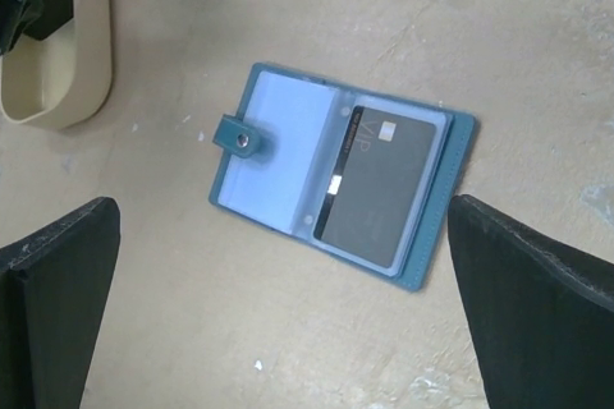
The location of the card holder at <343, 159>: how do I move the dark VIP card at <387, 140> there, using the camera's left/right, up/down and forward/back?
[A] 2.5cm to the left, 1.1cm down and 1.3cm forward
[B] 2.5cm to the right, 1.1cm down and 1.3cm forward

[A]

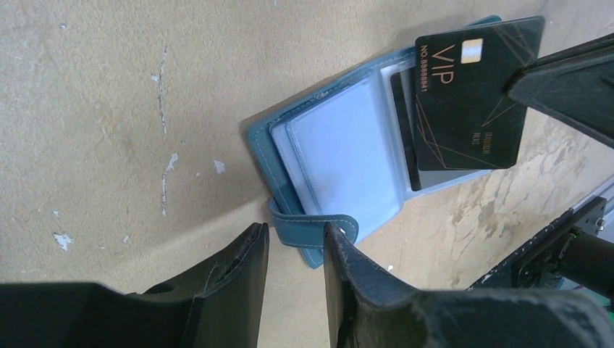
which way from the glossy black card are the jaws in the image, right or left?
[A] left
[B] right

[A]

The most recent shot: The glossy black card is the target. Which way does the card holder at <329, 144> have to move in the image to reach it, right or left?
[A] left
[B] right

[B]

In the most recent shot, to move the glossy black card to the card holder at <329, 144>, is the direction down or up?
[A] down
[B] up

[A]

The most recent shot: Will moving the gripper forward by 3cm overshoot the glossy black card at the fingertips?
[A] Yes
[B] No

[B]

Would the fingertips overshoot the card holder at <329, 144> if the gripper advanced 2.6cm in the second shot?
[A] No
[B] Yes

[A]

